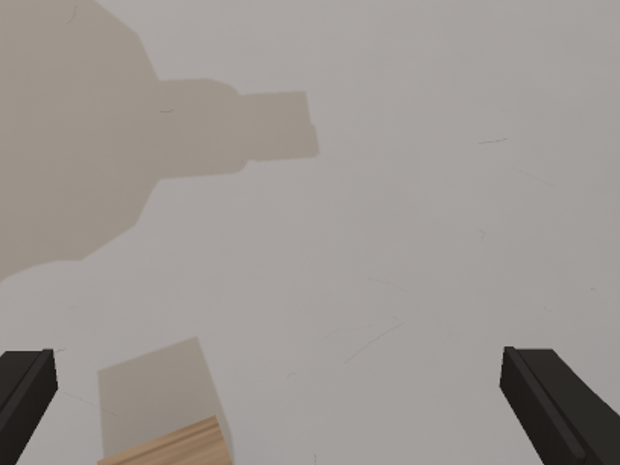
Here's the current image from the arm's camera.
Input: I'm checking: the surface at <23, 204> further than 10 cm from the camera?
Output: yep
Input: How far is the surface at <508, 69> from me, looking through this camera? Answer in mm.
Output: about 321 mm
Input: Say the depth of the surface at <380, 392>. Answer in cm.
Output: about 25.1 cm
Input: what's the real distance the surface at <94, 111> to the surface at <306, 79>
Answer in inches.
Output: about 3.6 in
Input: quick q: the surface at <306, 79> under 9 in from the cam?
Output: nope
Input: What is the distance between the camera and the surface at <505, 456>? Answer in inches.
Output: about 10.0 in
